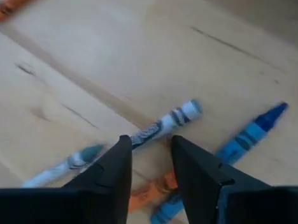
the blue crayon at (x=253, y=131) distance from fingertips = 2 in
